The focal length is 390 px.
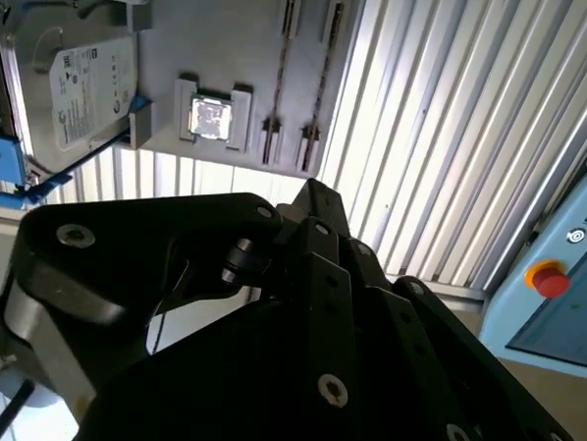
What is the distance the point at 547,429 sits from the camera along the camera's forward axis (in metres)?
0.079

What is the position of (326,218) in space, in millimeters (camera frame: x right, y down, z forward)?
(11, -1, 135)

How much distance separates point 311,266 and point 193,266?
30 mm

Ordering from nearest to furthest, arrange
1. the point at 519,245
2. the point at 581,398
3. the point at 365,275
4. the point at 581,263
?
the point at 365,275, the point at 581,263, the point at 519,245, the point at 581,398

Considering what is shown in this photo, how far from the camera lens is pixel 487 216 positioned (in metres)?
0.396

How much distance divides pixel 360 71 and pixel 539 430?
305 mm

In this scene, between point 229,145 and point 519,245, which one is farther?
point 519,245

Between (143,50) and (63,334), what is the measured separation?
31.2 centimetres

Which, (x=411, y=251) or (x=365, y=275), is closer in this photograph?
(x=365, y=275)

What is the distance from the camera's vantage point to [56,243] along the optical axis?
7.1 centimetres

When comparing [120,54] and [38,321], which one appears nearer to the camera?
[38,321]

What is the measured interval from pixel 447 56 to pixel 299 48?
0.123m

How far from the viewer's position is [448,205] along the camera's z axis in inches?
15.46

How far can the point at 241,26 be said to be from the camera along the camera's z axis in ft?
1.016

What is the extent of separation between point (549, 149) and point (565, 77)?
0.066 m

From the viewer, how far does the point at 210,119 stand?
0.337 metres

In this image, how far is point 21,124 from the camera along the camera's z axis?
0.682ft

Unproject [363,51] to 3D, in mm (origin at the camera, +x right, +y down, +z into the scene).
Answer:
(59, -141, 321)

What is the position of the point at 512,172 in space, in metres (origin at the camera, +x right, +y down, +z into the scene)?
(0.212, -0.046, 0.370)

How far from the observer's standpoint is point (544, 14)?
300 mm

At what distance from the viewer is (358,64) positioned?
0.327 metres

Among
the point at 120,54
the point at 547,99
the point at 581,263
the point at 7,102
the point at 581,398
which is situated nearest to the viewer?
the point at 7,102

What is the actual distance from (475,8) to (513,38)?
0.042 meters
